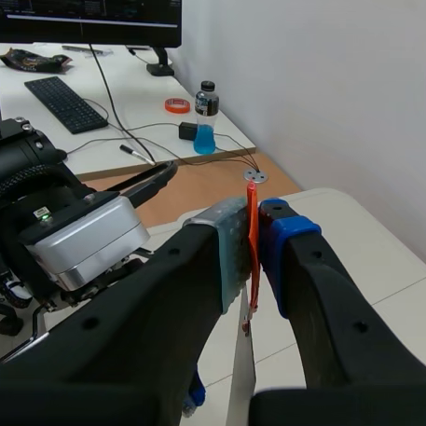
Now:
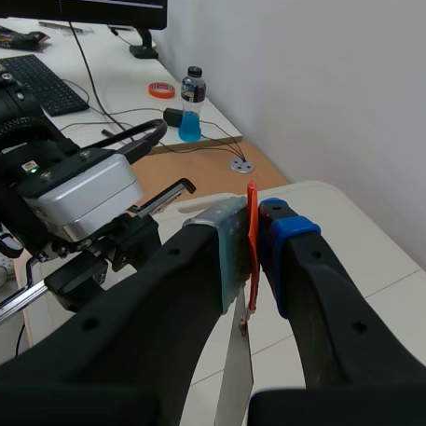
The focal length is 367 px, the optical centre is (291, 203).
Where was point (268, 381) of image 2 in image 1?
[279, 386]
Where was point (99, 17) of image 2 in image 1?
[116, 38]
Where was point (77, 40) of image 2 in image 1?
[98, 61]
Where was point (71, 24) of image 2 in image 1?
[91, 46]
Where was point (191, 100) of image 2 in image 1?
[205, 113]
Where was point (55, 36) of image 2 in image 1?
[77, 59]
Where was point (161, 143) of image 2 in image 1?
[177, 156]
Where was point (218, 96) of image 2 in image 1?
[231, 109]
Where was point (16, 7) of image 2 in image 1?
[40, 33]
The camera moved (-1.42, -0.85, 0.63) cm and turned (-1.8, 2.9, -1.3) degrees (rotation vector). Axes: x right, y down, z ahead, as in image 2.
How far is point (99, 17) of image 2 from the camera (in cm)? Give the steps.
Same point in image 1: (116, 38)
Lens distortion: too large to triangulate
Depth by eye: about 120.4 cm
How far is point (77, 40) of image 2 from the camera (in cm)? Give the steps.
Same point in image 1: (98, 61)
Lens distortion: small
With the camera's turn undone = (98, 61) rotated by (1.8, -2.9, 1.3) degrees = (74, 38)
Shift in x = 74 - 77 = -3 px, too small to triangulate
Depth by eye: about 144.9 cm
